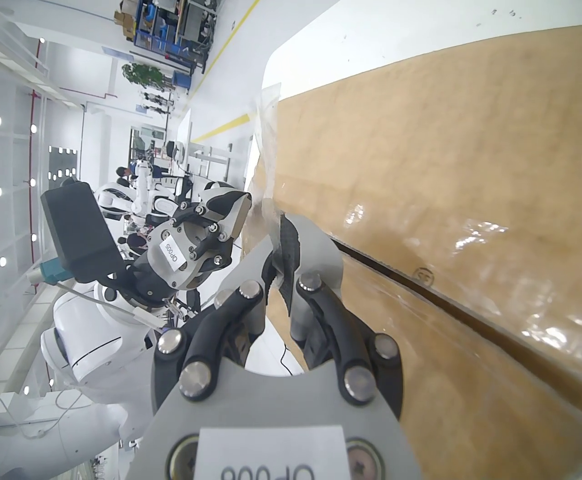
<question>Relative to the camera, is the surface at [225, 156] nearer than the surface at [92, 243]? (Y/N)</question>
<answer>N.</answer>
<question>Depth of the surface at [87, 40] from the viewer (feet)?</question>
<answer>12.4 feet.</answer>
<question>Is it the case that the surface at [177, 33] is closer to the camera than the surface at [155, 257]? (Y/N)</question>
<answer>N.</answer>
